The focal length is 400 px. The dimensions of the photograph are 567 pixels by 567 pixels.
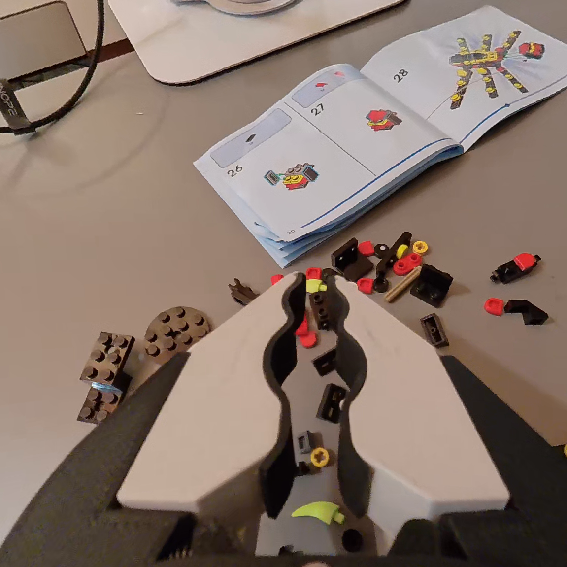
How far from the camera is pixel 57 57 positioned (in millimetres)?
351

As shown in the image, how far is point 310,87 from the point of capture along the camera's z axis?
265mm

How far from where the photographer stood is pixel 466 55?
0.913ft

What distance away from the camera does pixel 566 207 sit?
20.8cm

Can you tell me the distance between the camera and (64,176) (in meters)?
0.28

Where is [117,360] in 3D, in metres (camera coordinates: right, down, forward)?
(-0.073, 0.036, 0.185)

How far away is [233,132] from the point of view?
27.8 centimetres

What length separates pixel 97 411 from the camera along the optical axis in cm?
18.5

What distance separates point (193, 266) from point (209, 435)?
0.16m

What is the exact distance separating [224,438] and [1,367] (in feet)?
0.60

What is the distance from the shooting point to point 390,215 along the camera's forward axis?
22.3 cm

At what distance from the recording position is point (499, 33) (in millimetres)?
295

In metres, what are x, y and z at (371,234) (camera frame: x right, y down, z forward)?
(0.050, -0.026, 0.218)

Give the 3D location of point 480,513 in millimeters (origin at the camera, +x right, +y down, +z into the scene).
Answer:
(31, 37, 57)
